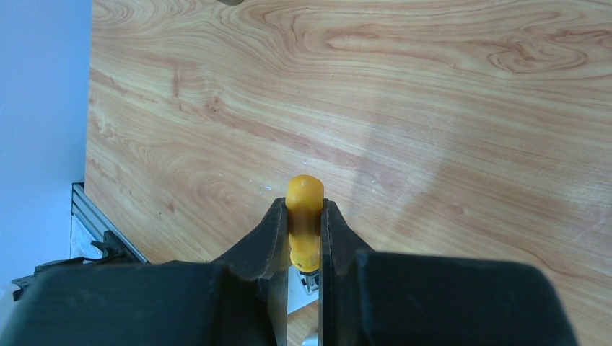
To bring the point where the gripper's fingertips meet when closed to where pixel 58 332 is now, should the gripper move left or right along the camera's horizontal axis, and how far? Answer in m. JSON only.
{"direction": "left", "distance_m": 0.018}

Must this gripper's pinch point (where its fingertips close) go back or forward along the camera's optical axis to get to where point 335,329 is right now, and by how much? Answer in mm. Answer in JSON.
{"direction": "back", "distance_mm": 86}

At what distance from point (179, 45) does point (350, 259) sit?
40.8 cm

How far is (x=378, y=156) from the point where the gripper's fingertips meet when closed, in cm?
11.4

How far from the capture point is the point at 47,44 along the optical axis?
57.6 cm

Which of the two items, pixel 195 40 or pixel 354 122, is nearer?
pixel 354 122

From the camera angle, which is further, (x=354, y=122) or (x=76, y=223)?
(x=76, y=223)

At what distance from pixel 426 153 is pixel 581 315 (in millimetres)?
123

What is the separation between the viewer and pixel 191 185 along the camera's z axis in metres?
0.40

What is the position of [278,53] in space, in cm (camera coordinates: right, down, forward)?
(-2.3, -11.2, 29.5)

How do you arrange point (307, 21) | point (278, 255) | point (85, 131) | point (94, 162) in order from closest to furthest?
point (278, 255) < point (307, 21) < point (94, 162) < point (85, 131)

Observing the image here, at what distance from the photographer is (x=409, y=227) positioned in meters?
0.23

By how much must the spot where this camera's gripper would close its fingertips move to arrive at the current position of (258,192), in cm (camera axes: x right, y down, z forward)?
(-4.1, 0.5, 17.6)

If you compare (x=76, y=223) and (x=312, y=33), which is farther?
(x=76, y=223)

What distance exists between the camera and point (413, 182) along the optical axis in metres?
0.22

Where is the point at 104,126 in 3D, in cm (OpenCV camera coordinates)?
(-36.8, -8.3, 57.0)

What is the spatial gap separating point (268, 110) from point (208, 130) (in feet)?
0.33

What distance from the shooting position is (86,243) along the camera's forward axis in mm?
664

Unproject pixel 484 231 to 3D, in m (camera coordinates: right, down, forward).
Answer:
(0.117, 0.039, 0.197)

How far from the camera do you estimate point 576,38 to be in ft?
0.54

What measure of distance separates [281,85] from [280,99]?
1.3 cm

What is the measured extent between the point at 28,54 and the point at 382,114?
675mm

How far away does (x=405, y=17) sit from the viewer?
21.9cm

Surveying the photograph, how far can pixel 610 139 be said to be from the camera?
15.9 cm

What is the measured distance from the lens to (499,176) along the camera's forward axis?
0.19m

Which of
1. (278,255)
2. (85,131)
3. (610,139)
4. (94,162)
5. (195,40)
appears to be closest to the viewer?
(278,255)
